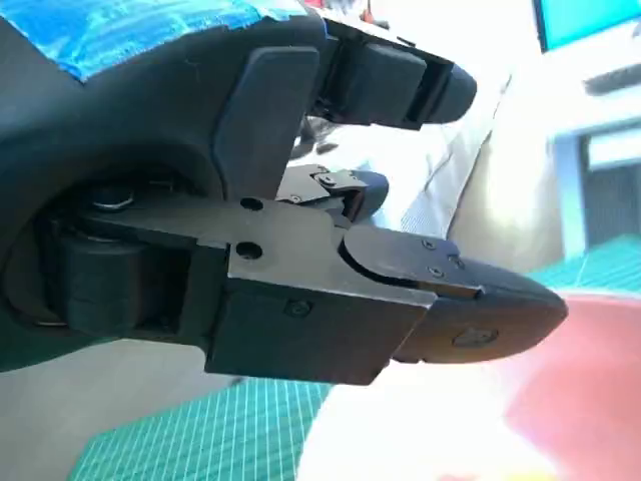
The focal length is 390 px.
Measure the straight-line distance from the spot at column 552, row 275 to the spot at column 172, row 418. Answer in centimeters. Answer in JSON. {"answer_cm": 39.2}
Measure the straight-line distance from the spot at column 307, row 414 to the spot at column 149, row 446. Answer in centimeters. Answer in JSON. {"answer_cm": 14.6}
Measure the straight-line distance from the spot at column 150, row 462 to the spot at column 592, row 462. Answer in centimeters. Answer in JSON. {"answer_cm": 31.5}
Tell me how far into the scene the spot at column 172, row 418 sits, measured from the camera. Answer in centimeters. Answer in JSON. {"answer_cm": 36.5}
